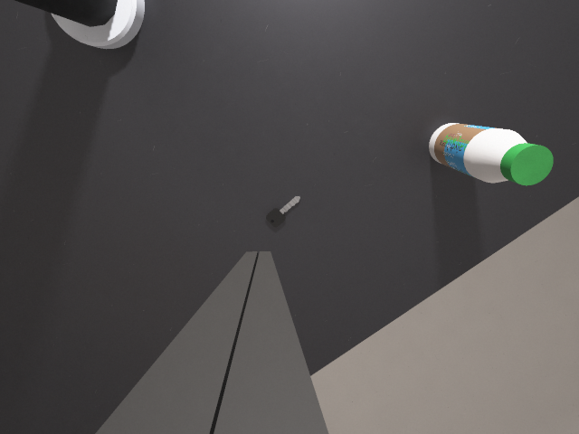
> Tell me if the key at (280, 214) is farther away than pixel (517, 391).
no
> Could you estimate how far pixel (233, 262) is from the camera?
approximately 16.4 inches
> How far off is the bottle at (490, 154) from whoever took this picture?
approximately 10.1 inches
